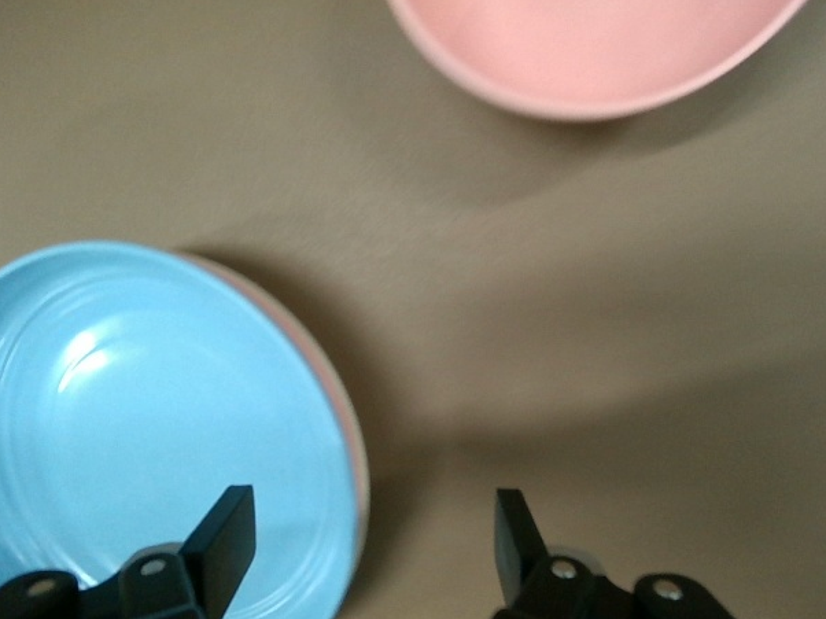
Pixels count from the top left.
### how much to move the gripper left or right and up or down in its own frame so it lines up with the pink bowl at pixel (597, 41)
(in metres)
Right 0.080 metres, up 0.158 metres.

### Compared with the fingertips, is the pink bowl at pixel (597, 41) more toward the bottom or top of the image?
Top.

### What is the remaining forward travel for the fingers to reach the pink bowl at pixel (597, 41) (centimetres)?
5.2 centimetres.

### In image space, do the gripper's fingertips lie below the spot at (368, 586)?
No.

